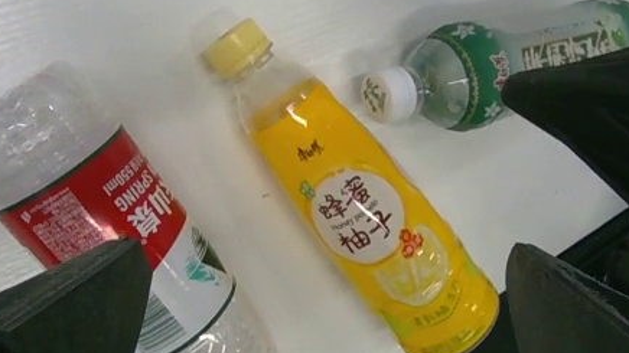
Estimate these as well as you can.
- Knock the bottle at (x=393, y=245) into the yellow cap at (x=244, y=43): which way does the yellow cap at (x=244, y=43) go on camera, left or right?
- left
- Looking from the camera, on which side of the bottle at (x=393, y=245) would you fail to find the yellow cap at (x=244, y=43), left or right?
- right
